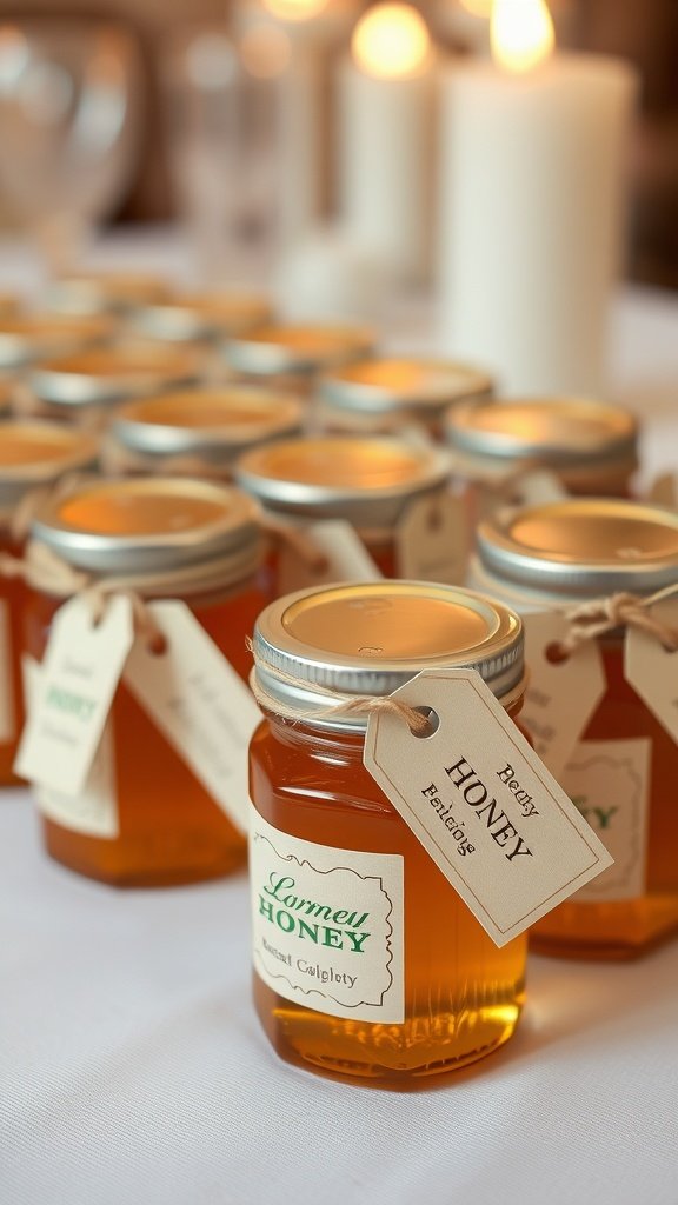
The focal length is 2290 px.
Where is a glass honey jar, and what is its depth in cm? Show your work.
Position in the image: (361, 849)
Endpoints: (354, 585), (377, 1080)
Span in pixels = sqrt((377 - 354)**2 + (1080 - 585)**2) = 496 px
Real span ~ 9.6 cm
Distance from the camera = focal length * real span / span in pixels = 2290 * 9.6 / 496 = 44.3 cm
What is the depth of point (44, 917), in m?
0.516
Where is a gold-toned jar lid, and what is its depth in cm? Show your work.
Position in the image: (379, 644)
Endpoints: (256, 656), (522, 630)
Span in pixels = sqrt((522 - 256)**2 + (656 - 630)**2) = 267 px
Real span ~ 5.2 cm
Distance from the camera = focal length * real span / span in pixels = 2290 * 5.2 / 267 = 44.6 cm
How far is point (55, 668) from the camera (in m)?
0.514
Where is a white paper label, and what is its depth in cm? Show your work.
Position in the image: (483, 804)
Endpoints: (400, 688), (554, 905)
Span in pixels = sqrt((554 - 400)**2 + (905 - 688)**2) = 266 px
Real span ~ 5.0 cm
Distance from the camera = focal length * real span / span in pixels = 2290 * 5.0 / 266 = 43.0 cm
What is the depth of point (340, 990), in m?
0.441
